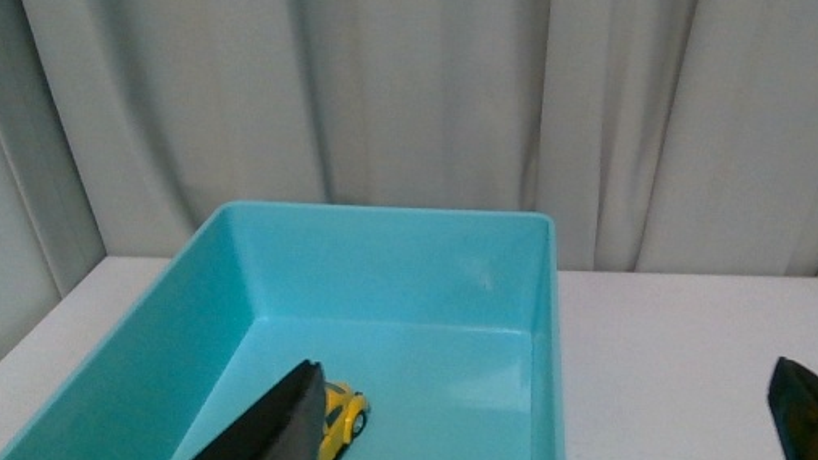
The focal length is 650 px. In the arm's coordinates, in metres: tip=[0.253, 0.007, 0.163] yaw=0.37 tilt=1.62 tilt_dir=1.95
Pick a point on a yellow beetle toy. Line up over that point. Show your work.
Yellow beetle toy: at (338, 417)
Where the gripper would land: below the picture
Error right in the picture ~ -0.088 m
Error up in the picture ~ 0.209 m
Picture right, in the arm's axes = (cos(yaw), sin(yaw)) = (cos(0.37), sin(0.37)) = (0.932, 0.362)
Picture up, in the arm's axes = (-sin(yaw), cos(yaw)) = (-0.362, 0.932)
Move = error right * picture right + error up * picture up = -0.088 * (0.932, 0.362) + 0.209 * (-0.362, 0.932) = (-0.158, 0.163) m
Target = tip + move = (0.253, 0.007) + (-0.158, 0.163) = (0.095, 0.170) m
Distance to move = sqrt((-0.158)**2 + 0.163**2) = 0.227 m
Lined up already (within 0.02 m)? 0.227 >= 0.02, so no
